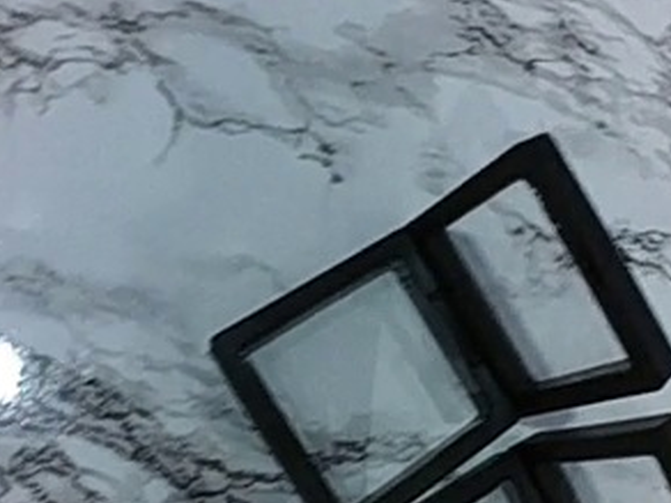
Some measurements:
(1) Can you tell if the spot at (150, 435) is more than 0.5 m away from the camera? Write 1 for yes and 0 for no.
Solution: 0
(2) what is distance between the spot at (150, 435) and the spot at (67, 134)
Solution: 0.091 m.
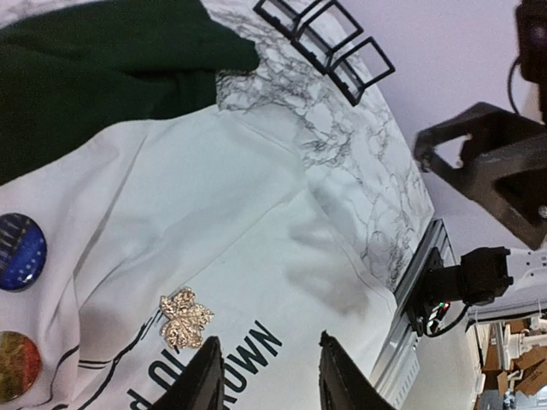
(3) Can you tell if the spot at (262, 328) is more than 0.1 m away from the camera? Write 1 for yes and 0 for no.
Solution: 1
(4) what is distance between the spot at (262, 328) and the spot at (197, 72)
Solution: 0.213 m.
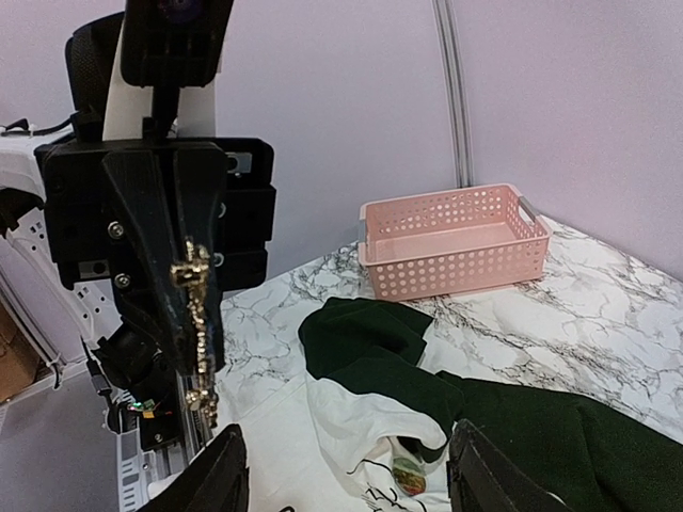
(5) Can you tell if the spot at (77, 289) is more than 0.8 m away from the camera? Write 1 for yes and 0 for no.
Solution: 0
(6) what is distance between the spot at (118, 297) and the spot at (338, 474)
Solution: 0.312 m.
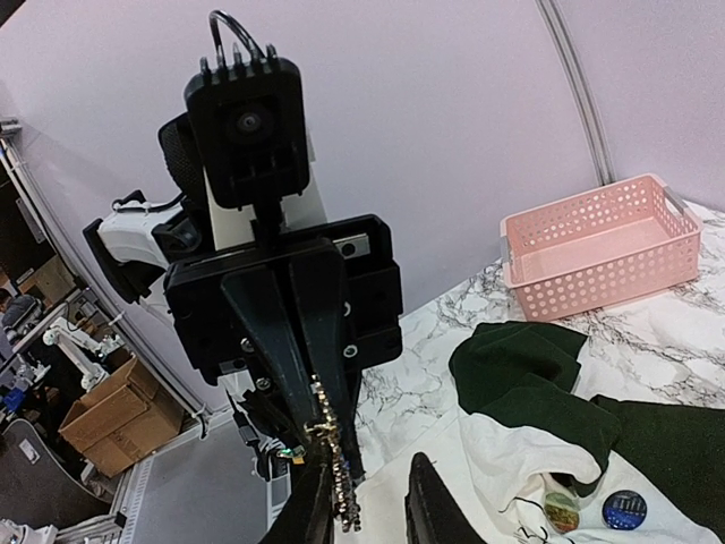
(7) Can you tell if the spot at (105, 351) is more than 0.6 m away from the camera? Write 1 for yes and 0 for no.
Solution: 1
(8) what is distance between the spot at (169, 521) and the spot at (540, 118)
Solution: 1.029 m.
